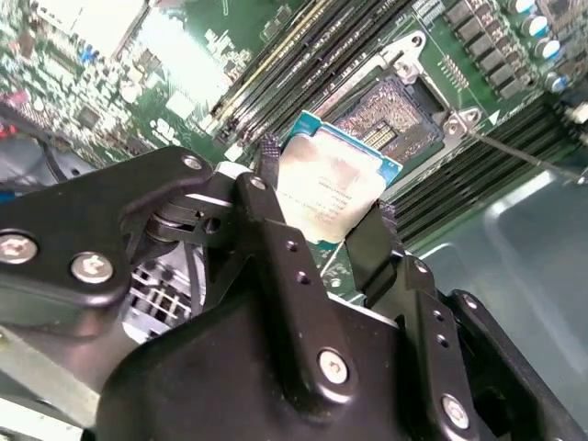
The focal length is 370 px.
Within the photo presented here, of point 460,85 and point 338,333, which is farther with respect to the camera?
point 460,85

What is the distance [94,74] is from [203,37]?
67 millimetres

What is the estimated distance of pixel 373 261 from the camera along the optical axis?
0.441ft

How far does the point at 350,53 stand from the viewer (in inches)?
7.32

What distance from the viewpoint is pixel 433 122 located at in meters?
0.208

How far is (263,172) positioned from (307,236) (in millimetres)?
44

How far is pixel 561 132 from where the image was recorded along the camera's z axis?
0.680 feet

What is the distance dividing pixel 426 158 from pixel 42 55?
0.226 m

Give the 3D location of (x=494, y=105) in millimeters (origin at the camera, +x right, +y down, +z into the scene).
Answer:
(114, -64, 204)

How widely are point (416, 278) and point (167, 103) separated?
0.170 metres

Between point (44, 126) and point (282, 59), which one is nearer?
point (282, 59)

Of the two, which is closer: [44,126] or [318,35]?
[318,35]

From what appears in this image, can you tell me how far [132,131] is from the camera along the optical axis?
0.724 ft

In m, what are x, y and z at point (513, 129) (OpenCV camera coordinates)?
(0.128, -0.052, 0.210)

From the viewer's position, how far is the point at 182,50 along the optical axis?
19.2 centimetres

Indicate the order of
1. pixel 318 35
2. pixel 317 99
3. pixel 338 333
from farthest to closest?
pixel 317 99 → pixel 318 35 → pixel 338 333

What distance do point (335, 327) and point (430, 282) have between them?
0.058 metres

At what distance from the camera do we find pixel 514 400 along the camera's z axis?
0.280 feet

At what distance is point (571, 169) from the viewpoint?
0.215m

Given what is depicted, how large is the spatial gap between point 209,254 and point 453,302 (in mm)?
76

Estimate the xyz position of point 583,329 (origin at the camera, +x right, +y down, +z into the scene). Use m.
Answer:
(0.131, 0.050, 0.163)

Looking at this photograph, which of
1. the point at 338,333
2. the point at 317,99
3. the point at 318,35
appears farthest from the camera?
the point at 317,99

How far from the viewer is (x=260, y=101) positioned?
0.670ft
